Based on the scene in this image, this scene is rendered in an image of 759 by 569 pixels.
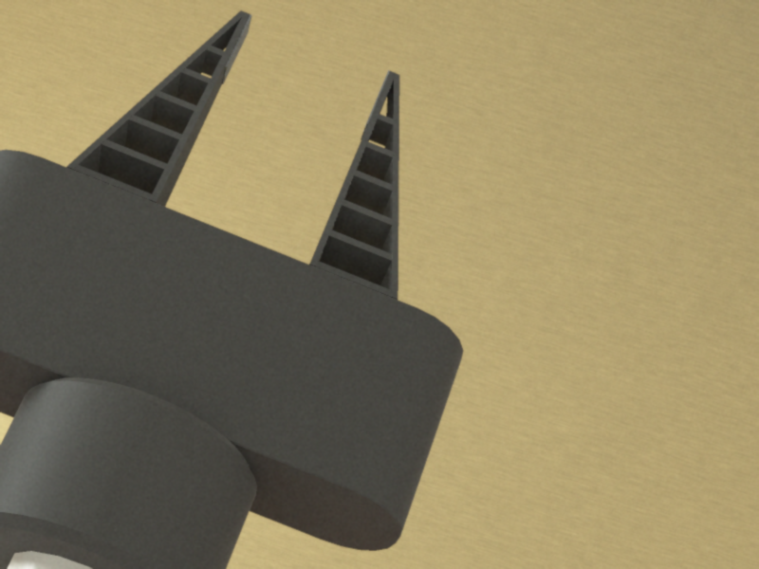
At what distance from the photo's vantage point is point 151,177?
0.51m

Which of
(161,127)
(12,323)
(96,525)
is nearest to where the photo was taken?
(96,525)

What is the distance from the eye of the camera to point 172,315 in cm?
46.9

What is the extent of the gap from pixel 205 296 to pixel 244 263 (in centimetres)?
1.7

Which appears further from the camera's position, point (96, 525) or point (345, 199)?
point (345, 199)

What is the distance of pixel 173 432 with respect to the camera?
1.442 feet

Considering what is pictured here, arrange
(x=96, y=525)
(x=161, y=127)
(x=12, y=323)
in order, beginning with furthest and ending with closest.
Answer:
(x=161, y=127) > (x=12, y=323) > (x=96, y=525)

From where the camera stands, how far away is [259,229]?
1.68m

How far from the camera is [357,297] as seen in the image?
484 millimetres

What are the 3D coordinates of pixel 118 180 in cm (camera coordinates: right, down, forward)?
(-8.4, -3.3, 51.9)

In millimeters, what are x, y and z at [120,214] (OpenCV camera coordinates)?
(-77, -21, 481)

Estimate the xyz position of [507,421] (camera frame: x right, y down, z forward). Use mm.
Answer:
(129, 138, 1625)

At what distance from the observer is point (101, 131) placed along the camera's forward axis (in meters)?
1.71

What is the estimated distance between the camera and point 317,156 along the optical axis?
5.615 feet

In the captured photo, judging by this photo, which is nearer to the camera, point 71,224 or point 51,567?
point 51,567

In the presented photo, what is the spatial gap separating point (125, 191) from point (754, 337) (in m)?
1.28

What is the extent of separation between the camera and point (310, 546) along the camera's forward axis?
156.8 cm

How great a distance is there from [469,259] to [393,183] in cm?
116.4

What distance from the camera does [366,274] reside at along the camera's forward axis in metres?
0.52

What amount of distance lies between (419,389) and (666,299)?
1.24 m

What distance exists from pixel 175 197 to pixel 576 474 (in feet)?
1.65

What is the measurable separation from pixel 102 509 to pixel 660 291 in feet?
4.31
